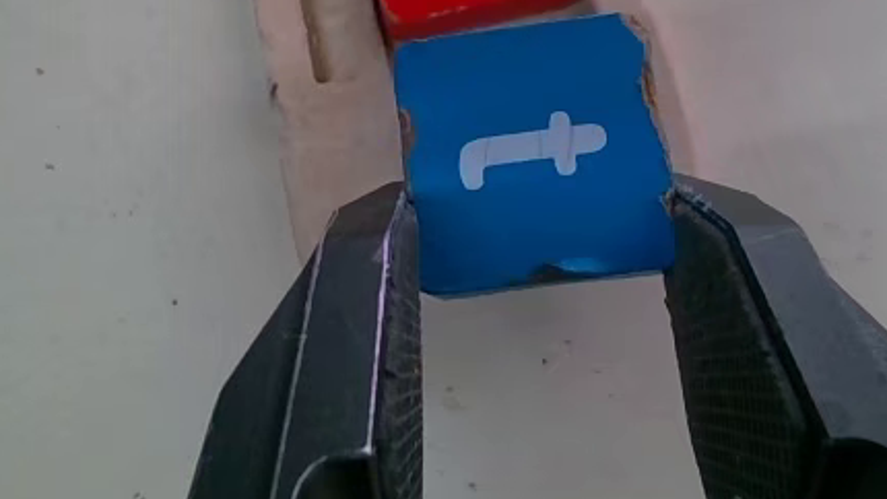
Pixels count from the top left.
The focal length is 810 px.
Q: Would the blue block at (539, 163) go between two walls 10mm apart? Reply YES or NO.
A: NO
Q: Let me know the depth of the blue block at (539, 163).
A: Around 9cm.
